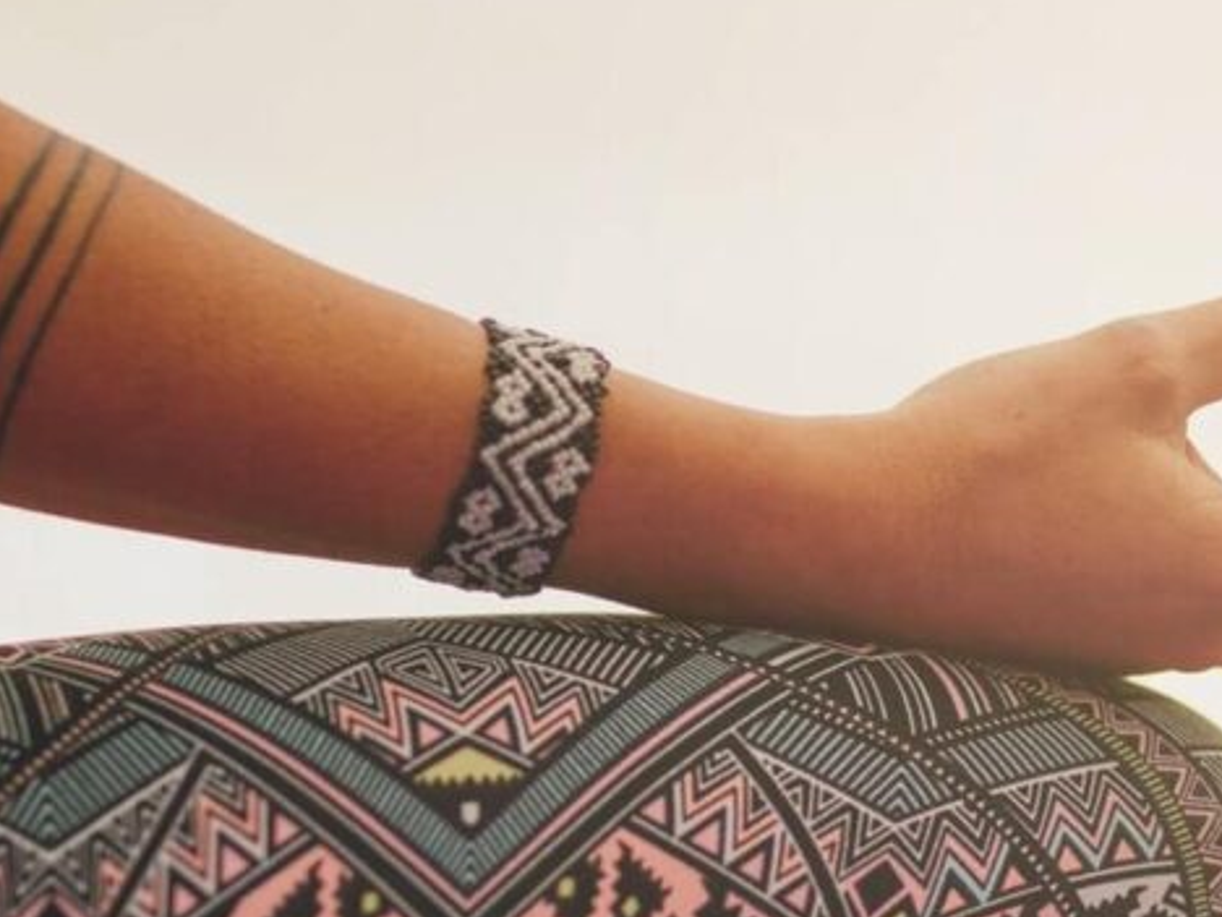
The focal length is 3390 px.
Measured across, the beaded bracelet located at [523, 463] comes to 0.025m.
